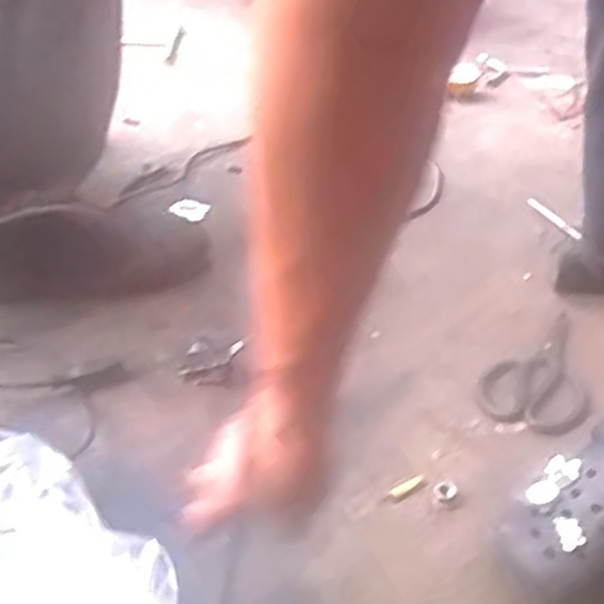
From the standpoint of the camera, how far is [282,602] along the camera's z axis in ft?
1.905

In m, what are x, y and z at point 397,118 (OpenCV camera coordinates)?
(0.037, -0.068, 0.320)

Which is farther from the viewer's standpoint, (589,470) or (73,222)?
(73,222)

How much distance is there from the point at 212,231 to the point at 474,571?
564mm

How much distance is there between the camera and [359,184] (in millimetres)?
336

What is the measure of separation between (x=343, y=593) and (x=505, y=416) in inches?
9.65

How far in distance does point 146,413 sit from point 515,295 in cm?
42.9

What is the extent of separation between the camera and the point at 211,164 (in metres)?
1.200

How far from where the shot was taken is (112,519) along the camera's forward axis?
659mm

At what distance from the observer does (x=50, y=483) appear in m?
0.618

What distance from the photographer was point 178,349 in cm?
84.0

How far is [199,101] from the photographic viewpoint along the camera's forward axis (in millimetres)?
1415

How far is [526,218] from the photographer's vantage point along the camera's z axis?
1058 millimetres

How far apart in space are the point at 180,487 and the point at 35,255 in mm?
378

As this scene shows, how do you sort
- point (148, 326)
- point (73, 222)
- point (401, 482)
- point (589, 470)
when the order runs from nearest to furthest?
1. point (589, 470)
2. point (401, 482)
3. point (148, 326)
4. point (73, 222)

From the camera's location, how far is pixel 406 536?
0.633m

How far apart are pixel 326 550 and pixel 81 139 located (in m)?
0.478

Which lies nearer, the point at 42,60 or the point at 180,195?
the point at 42,60

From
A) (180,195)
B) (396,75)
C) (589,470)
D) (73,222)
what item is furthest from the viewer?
(180,195)

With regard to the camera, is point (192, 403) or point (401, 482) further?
point (192, 403)

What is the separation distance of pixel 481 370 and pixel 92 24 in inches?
18.83

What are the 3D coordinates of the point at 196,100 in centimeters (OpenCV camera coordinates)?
(-16.2, -31.7, 141.6)

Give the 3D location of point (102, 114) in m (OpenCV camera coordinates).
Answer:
(-0.189, -0.177, 0.866)
